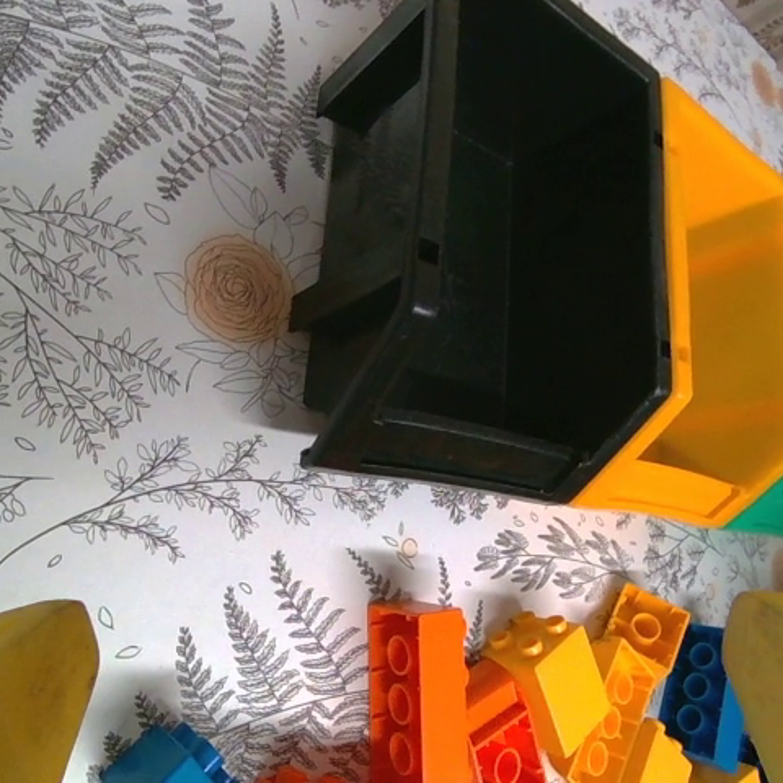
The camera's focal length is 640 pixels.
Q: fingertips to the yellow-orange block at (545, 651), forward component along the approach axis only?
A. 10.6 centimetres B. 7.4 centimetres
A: A
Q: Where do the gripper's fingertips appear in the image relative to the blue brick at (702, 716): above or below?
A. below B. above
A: B
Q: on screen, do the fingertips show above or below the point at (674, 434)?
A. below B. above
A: A
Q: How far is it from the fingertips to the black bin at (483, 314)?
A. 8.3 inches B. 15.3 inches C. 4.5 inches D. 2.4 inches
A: A
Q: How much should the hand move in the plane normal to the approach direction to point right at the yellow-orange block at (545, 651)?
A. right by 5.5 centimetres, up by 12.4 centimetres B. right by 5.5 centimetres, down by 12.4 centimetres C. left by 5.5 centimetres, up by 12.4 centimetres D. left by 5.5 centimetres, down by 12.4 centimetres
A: B
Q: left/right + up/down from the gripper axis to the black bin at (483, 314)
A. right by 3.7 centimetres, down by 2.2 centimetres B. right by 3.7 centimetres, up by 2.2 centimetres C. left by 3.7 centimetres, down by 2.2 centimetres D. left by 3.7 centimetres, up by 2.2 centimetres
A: A
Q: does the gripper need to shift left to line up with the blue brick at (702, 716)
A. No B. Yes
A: A
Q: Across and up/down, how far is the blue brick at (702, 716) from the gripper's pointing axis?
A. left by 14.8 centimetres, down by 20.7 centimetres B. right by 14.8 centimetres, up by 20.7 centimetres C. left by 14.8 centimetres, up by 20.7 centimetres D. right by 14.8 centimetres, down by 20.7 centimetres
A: D
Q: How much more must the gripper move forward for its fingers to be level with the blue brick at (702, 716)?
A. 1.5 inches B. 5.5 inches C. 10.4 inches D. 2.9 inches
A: B
